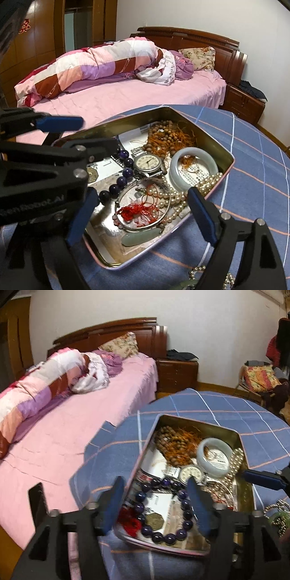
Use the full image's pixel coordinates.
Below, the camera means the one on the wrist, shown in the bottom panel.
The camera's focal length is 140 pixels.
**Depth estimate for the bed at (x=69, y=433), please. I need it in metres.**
around 0.517 metres

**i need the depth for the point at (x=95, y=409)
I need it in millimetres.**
around 649 millimetres

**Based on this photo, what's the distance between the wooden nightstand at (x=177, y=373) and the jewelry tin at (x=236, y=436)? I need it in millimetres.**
around 1594 millimetres

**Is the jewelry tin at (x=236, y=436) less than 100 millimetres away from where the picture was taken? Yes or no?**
no

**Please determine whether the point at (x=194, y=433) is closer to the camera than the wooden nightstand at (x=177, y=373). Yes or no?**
yes

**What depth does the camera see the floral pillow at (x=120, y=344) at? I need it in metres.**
around 1.406 metres

